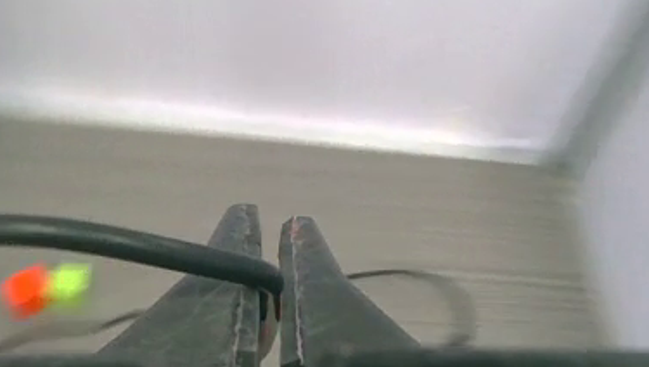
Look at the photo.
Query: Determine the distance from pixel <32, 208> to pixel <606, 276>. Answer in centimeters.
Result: My estimate is 52.9 cm.
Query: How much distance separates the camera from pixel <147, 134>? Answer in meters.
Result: 0.728 m from the camera.
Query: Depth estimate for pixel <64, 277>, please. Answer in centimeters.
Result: Close to 57.8 cm.
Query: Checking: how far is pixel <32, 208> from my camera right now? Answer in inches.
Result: 25.4 in from the camera.
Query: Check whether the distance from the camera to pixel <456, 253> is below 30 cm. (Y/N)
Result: N
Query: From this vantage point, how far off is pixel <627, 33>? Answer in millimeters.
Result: About 709 mm from the camera.
